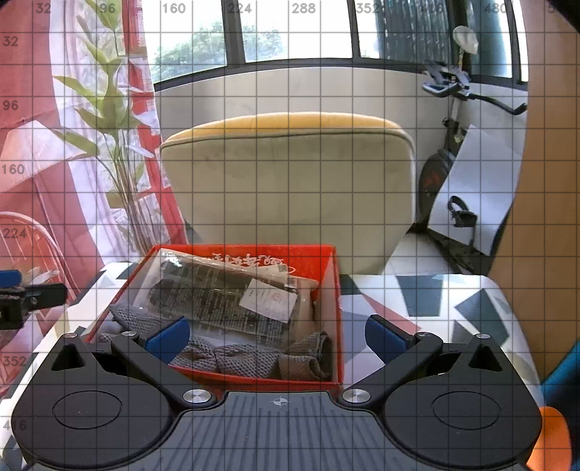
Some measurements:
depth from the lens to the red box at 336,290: 32.4 centimeters
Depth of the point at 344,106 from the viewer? 137.6 centimeters
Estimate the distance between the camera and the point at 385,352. 10.7 centimeters
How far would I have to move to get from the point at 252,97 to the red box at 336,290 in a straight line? 143.9 centimeters
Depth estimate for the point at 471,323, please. 38.3 centimeters
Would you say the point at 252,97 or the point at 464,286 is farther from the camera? the point at 252,97
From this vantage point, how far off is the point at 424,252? 139.3 centimeters
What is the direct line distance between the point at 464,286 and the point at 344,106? 130.0 centimeters
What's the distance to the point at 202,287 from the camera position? 37.7 centimeters
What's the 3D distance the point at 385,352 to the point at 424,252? 151.4 centimeters
